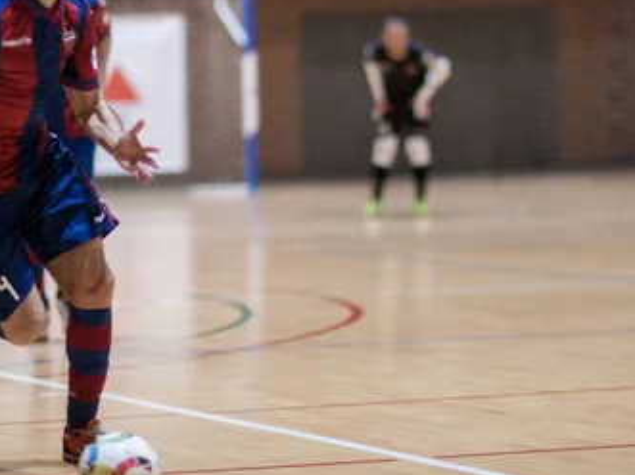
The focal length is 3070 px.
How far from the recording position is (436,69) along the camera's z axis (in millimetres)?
32220

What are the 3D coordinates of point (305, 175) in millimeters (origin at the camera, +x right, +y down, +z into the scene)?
(-162, -877, 43190)

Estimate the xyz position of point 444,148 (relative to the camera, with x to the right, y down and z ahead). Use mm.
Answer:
(1798, -1267, 43668)

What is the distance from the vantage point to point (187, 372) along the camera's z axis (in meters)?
13.6

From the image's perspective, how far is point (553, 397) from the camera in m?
11.9

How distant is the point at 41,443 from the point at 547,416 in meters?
1.86

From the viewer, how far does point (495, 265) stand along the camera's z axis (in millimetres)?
21697

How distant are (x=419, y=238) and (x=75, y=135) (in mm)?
11593

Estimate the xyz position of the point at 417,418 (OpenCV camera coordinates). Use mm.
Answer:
(364, 661, 11223)

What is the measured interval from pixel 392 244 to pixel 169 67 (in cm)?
1246

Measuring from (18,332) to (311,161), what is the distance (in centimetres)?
3301

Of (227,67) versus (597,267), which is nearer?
(597,267)

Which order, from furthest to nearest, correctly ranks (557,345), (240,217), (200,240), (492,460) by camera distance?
(240,217) > (200,240) > (557,345) > (492,460)

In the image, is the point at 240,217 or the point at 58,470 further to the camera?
the point at 240,217

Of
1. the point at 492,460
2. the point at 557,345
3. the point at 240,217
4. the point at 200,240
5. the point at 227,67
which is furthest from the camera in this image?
the point at 227,67

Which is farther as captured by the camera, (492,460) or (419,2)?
(419,2)

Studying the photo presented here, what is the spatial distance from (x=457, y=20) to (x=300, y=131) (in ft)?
8.98

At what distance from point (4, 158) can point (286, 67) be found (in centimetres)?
3285

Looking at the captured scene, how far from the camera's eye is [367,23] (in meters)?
43.1

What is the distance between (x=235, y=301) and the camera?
1839cm

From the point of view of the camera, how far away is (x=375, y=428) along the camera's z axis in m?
10.9

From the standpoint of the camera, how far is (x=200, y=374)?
13453mm

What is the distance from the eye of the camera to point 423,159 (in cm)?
3180
